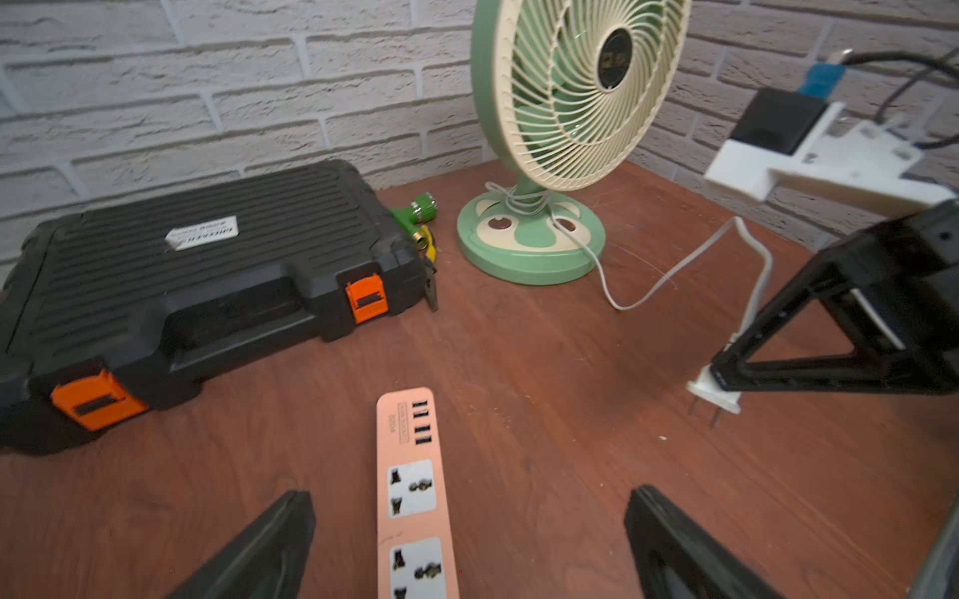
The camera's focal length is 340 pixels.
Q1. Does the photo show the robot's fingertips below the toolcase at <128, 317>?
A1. yep

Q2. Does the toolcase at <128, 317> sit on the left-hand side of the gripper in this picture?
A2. yep

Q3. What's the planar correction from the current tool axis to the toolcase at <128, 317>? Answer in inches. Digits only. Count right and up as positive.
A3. (-11.0, -1.7)

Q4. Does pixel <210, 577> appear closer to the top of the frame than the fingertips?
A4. nope

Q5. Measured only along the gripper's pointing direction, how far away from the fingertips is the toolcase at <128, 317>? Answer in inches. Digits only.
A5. 6.9

